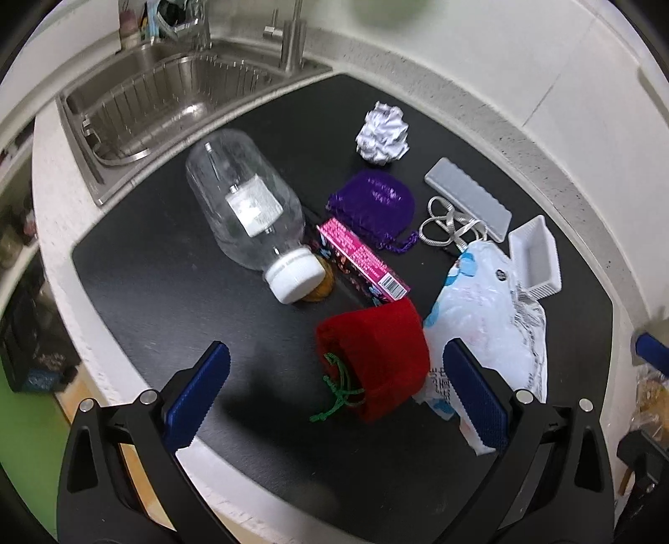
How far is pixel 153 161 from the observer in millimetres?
202

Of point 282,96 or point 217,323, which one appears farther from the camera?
point 282,96

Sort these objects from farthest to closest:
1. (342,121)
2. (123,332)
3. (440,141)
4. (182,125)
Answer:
(182,125) → (440,141) → (342,121) → (123,332)

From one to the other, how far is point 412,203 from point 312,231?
9.9 centimetres

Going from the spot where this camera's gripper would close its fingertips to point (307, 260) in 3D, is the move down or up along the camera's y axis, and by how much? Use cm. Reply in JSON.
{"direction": "up", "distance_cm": 4.0}

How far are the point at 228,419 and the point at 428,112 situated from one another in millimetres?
440

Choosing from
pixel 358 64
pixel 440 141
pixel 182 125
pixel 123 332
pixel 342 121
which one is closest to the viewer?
pixel 123 332

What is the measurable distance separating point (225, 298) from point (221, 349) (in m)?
0.069

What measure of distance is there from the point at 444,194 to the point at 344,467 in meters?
0.258

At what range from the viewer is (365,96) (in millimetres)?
306

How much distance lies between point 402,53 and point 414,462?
51.7 cm

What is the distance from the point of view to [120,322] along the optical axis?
0.140m

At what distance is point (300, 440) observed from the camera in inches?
5.38

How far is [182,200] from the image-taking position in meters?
0.189

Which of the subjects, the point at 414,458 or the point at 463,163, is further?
the point at 463,163

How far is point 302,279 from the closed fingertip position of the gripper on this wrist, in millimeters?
34

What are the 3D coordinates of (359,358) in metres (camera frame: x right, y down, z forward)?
(0.013, 0.043, 0.121)

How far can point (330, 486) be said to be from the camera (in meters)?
0.125

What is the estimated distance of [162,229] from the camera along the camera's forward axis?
17.5 centimetres

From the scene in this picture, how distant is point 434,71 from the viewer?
289 millimetres

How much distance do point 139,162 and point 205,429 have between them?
0.836 ft

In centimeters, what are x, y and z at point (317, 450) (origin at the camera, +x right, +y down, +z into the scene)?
(-1.0, 11.5, 13.5)

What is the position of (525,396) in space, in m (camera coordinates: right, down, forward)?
(0.064, 0.042, 0.061)

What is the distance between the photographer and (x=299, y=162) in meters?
0.227

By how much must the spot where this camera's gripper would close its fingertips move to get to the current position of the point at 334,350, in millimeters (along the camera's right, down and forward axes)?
(1, 13, 18)

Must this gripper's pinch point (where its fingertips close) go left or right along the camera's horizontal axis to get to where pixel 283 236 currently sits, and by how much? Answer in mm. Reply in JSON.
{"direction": "left", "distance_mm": 28}

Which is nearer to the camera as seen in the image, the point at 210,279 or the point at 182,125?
the point at 210,279
